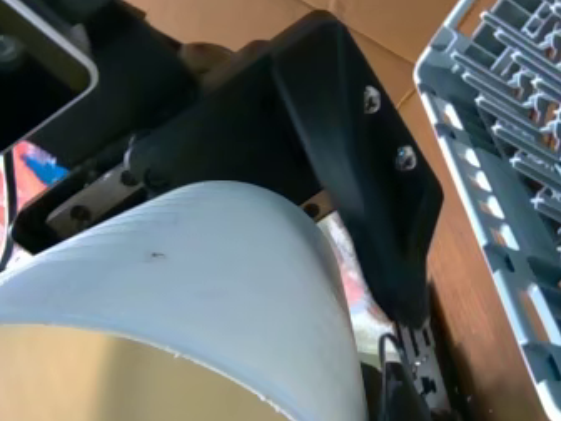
Checking the point at (154, 254) against the point at (122, 368), the farther from the camera turns out to be the point at (122, 368).
The point at (27, 420) and the point at (122, 368) sit about 0.020 m from each other.
The point at (551, 213) and the point at (75, 45) are 0.406 m apart.
Comparing the point at (75, 45) with the point at (543, 223), the object at greater depth is the point at (543, 223).
The distance from the camera to the point at (458, 393) exceeds that to the point at (27, 420) by 0.400 m.
Looking through the camera, the point at (551, 213) is about 0.434 m away.
A string stretched from the point at (458, 393) to the point at (154, 254) would measure 0.498 m.
